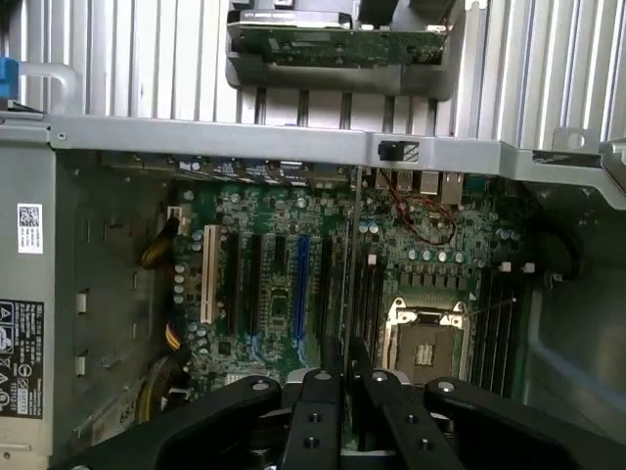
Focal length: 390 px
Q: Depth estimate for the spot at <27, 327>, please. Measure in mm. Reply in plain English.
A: The spot at <27, 327> has a depth from the camera of 202 mm.
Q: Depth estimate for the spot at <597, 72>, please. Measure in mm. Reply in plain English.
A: The spot at <597, 72> has a depth from the camera of 350 mm.
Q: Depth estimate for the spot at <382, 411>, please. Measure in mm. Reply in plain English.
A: The spot at <382, 411> has a depth from the camera of 91 mm.
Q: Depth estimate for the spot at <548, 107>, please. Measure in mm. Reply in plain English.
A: The spot at <548, 107> has a depth from the camera of 352 mm.
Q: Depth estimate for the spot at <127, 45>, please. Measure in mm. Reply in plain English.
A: The spot at <127, 45> has a depth from the camera of 352 mm.
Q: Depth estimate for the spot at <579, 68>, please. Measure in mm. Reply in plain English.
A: The spot at <579, 68> has a depth from the camera of 350 mm.
